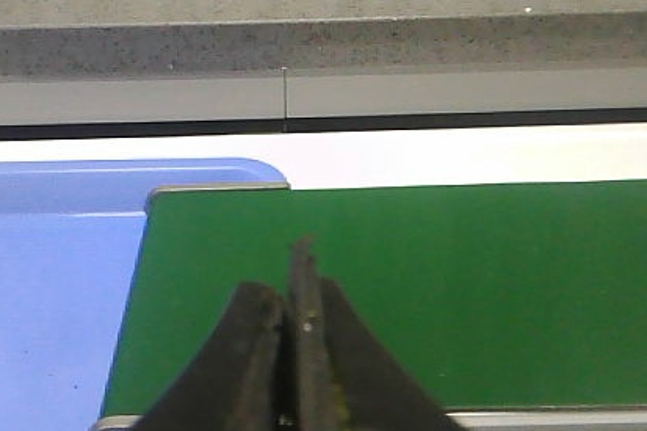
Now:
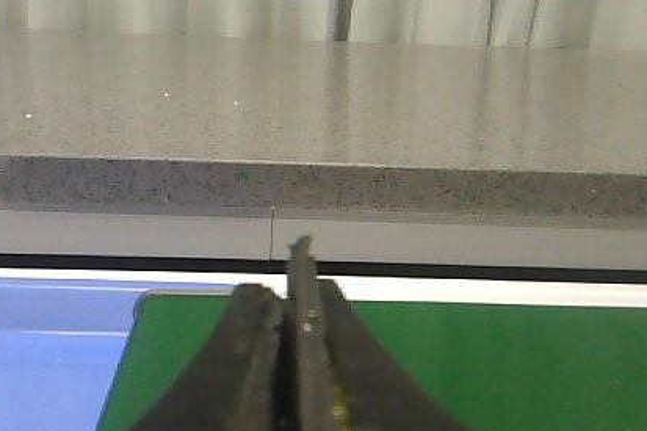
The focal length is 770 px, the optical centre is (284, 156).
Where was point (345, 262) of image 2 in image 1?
[362, 116]
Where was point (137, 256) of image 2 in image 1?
[147, 122]
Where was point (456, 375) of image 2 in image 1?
[477, 272]
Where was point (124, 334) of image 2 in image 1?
[140, 221]
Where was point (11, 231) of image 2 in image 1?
[15, 104]
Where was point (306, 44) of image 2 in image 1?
out of view
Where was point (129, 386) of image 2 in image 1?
[144, 304]
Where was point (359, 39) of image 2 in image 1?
out of view
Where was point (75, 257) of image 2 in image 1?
[85, 127]
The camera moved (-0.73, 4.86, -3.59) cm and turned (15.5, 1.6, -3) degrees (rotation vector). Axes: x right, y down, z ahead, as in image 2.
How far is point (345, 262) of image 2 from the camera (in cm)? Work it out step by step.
Match in image 1: (362, 116)
Lens distortion: small
Without the rotation = (362, 116) rotated by (-15.5, -1.6, 3) degrees = (338, 331)
Disparity in y = 331 - 262 = 69 px
Pixels from centre = 331 - 156 = 175 px
Depth = (focal length · move down - pixels from centre · move ahead) / disparity = (770 · 4.86 - 175 · (-3.59)) / 69 = (3742.2 - (-628.25)) / 69 = 4370.45 / 69 = 63.3 cm
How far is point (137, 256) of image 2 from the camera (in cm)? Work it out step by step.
Match in image 1: (147, 122)
Lens distortion: small
Without the rotation = (147, 122) rotated by (-15.5, -1.6, 3) degrees = (117, 326)
Disparity in y = 326 - 256 = 70 px
Pixels from centre = 326 - 156 = 170 px
Depth = (focal length · move down - pixels from centre · move ahead) / disparity = (770 · 4.86 - 170 · (-3.59)) / 70 = (3742.2 - (-610.3)) / 70 = 4352.5 / 70 = 62.2 cm
